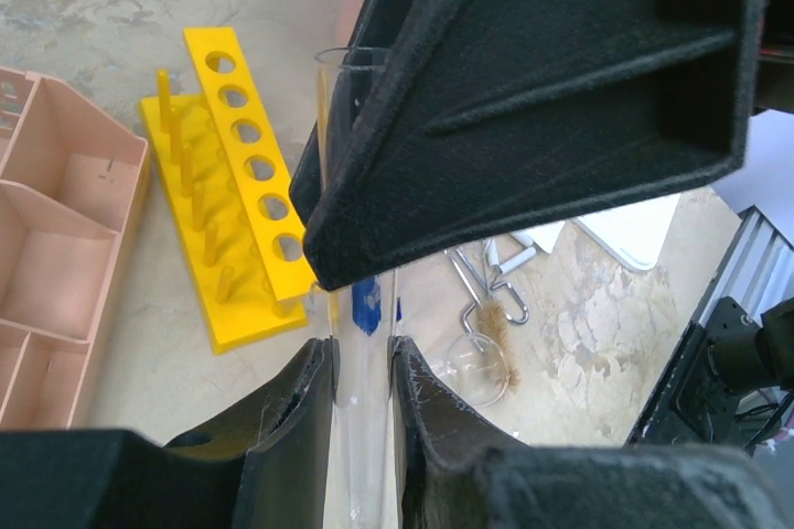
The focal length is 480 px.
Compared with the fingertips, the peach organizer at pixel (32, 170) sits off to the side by 23.4 cm left.
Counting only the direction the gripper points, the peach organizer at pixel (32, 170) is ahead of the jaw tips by 18.2 cm.
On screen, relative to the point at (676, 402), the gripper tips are higher.
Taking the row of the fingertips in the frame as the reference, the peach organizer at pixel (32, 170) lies above it.
